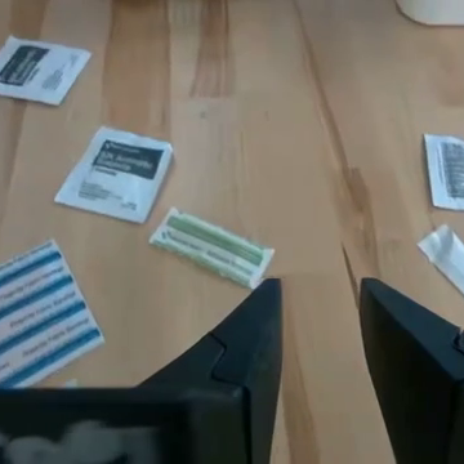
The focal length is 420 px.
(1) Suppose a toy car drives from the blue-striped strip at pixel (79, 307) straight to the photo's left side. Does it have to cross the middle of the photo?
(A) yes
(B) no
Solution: (B)
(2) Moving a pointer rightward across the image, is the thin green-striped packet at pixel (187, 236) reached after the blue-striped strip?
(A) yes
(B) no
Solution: (A)
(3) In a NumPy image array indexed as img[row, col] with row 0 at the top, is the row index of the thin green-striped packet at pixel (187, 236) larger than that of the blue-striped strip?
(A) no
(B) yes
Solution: (A)
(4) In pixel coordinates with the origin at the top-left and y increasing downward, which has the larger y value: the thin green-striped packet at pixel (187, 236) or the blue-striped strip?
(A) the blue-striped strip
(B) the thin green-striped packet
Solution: (A)
